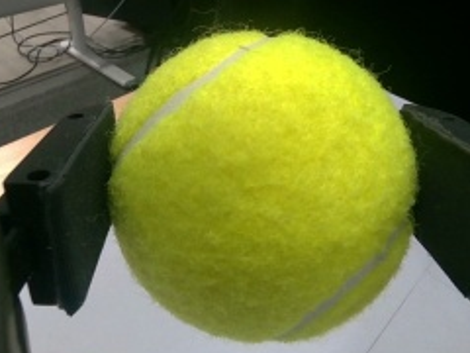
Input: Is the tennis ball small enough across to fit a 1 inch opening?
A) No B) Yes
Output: A
